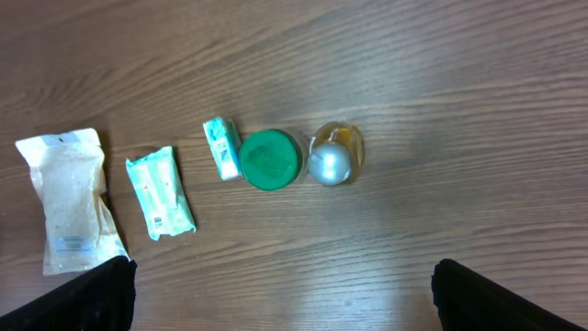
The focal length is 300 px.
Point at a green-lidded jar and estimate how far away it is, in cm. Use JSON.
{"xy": [274, 150], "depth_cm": 31.3}
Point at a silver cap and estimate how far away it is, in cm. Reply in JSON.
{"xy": [329, 160], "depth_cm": 21.6}
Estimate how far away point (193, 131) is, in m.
0.43
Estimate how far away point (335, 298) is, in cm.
40.2
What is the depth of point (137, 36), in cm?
43.3
